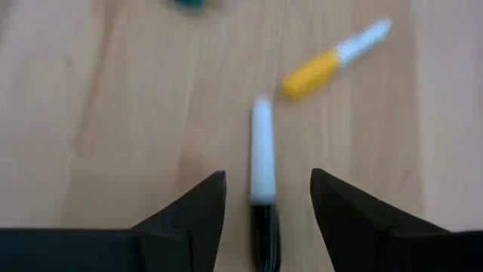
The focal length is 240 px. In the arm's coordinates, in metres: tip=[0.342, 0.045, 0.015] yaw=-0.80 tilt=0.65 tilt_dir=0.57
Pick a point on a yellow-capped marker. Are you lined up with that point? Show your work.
Yellow-capped marker: at (331, 62)
Going straight down, the gripper lands at: (259, 181)
Gap right in the picture ≈ 0.045 m
Gap up in the picture ≈ 0.072 m
Picture right, in the arm's axes = (cos(yaw), sin(yaw)) = (cos(-0.80), sin(-0.80)) = (0.697, -0.717)
Picture up, in the arm's axes = (-sin(yaw), cos(yaw)) = (0.717, 0.697)
Move = gap right × picture right + gap up × picture up = 0.045 × (0.697, -0.717) + 0.072 × (0.717, 0.697) = (0.083, 0.018) m
Target = tip + move = (0.342, 0.045) + (0.083, 0.018) = (0.425, 0.063) m
Distance to move = √(0.083² + 0.018²) = 0.085 m
Lined up (within 0.02 m)? 0.085 ≥ 0.02, so no
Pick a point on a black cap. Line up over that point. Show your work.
Black cap: at (265, 236)
Going straight down, the gripper lands at: (259, 181)
Gap right in the picture ≈ 0.003 m
Gap up in the picture ≈ -0.026 m
Picture right, in the arm's axes = (cos(yaw), sin(yaw)) = (cos(-0.80), sin(-0.80)) = (0.697, -0.717)
Picture up, in the arm's axes = (-sin(yaw), cos(yaw)) = (0.717, 0.697)
Move = gap right × picture right + gap up × picture up = 0.003 × (0.697, -0.717) + (-0.026) × (0.717, 0.697) = (-0.017, -0.020) m
Target = tip + move = (0.342, 0.045) + (-0.017, -0.020) = (0.325, 0.025) m
Distance to move = √((-0.017)² + (-0.020)²) = 0.026 m
Lined up already (within 0.02 m)? 0.026 ≥ 0.02, so no
